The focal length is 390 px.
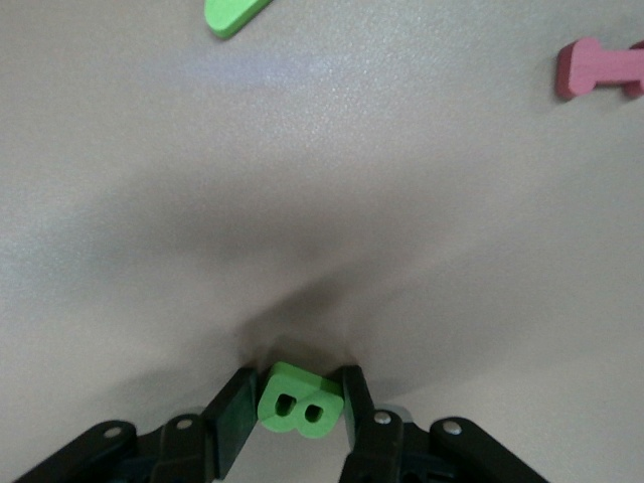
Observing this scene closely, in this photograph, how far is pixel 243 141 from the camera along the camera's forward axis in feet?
0.436

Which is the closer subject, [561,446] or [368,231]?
[368,231]

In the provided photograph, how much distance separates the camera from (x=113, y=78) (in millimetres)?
127

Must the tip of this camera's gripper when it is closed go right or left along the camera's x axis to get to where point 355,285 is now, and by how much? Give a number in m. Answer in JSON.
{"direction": "right", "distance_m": 0.023}

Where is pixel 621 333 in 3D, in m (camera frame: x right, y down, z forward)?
(0.120, 0.036, 0.155)

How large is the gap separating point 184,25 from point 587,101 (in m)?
0.138

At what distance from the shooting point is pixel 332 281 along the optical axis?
0.477 feet

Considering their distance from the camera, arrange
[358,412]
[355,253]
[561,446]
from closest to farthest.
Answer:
[358,412]
[355,253]
[561,446]

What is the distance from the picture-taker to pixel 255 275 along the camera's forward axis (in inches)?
5.67

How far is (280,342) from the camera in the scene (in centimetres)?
15.0

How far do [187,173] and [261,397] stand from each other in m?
0.086

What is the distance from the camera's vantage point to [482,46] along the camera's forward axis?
12.8 cm

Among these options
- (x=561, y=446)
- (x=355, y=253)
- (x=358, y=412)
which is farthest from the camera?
(x=561, y=446)

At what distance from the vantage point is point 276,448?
0.531ft

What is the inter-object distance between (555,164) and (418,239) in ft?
0.183

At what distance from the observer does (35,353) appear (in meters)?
0.148

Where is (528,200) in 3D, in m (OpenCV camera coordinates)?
(0.075, -0.016, 0.141)

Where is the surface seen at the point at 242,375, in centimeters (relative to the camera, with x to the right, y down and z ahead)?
(-3.1, 5.0, 14.8)

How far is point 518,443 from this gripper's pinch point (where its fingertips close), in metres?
0.098

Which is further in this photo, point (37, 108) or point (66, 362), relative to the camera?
point (66, 362)

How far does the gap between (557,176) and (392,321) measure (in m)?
0.080

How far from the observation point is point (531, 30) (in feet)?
0.419

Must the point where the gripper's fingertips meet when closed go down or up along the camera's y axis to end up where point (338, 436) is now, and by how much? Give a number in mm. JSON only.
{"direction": "down", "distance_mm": 21}

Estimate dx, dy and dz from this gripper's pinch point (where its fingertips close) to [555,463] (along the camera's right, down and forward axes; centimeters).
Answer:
(11.3, 3.7, 0.5)

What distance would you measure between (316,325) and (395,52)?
0.329ft

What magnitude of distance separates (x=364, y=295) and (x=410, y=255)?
0.023m
